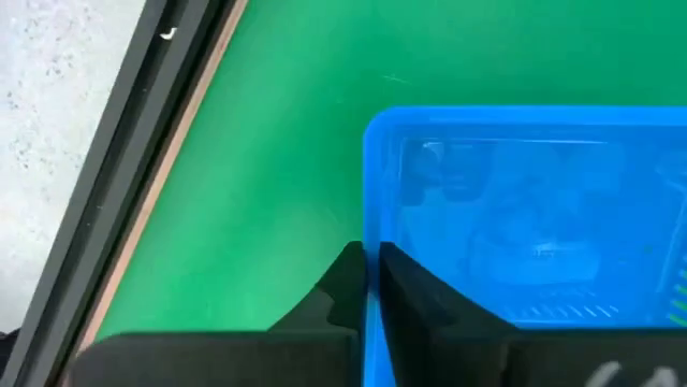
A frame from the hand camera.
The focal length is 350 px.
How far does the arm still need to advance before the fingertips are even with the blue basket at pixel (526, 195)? 2.4 centimeters
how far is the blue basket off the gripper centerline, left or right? right: 5.6 centimeters
